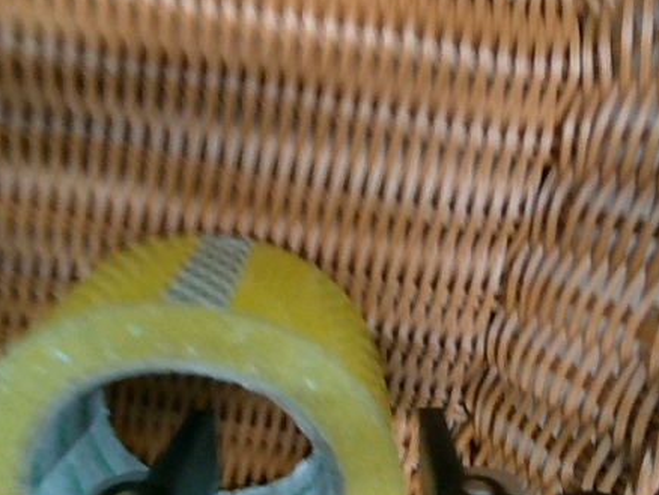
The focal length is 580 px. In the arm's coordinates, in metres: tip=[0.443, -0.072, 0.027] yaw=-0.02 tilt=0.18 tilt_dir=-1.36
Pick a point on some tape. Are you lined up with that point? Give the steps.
Tape: pixel (267, 313)
Spot straight below the gripper: (315, 436)
Offset right in the image ≈ -0.009 m
Offset up in the image ≈ 0.049 m
Image right, in the arm's axes = (cos(yaw), sin(yaw)) = (cos(-0.02), sin(-0.02)) = (1.000, -0.020)
Image up, in the arm's axes = (-sin(yaw), cos(yaw)) = (0.020, 1.000)
Move = offset right × image right + offset up × image up = -0.009 × (1.000, -0.020) + 0.049 × (0.020, 1.000) = (-0.008, 0.049) m
Goal = tip + move = (0.443, -0.072) + (-0.008, 0.049) = (0.435, -0.023) m
Distance to move = √((-0.008)² + 0.049²) = 0.050 m
Lined up (within 0.02 m)? 0.050 ≥ 0.02, so no
